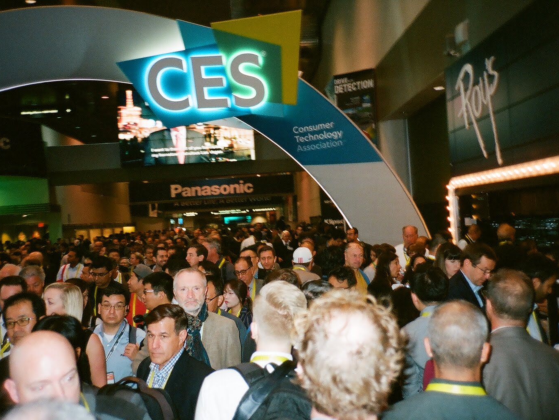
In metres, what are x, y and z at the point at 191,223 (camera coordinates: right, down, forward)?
(-6.52, 0.99, 37.54)

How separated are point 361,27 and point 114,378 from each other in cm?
1425

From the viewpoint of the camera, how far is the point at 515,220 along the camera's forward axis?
8501mm

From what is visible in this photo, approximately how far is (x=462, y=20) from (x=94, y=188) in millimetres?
24384

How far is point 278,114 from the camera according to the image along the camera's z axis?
9945 millimetres

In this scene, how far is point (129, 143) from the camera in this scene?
2192 cm

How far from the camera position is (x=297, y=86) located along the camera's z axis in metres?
9.29

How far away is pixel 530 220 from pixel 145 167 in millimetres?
17827

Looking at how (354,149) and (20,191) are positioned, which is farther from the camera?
(20,191)

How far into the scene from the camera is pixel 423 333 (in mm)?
3508

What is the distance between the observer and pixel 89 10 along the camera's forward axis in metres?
9.38

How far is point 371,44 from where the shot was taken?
49.8 feet

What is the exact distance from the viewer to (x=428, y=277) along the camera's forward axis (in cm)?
369

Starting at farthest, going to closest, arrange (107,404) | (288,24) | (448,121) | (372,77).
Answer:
(372,77), (448,121), (288,24), (107,404)

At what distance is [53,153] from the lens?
905 inches

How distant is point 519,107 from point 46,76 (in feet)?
27.6

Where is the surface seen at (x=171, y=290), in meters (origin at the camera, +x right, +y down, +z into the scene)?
(-1.06, 0.79, 4.95)

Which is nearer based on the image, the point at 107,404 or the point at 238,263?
the point at 107,404

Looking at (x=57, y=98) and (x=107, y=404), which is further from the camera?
(x=57, y=98)

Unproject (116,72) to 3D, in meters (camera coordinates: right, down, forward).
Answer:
(-3.15, -2.64, 9.73)

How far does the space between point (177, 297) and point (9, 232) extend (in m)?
22.2

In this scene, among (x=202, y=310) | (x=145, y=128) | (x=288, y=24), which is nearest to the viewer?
(x=202, y=310)

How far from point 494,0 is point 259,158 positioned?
14904mm
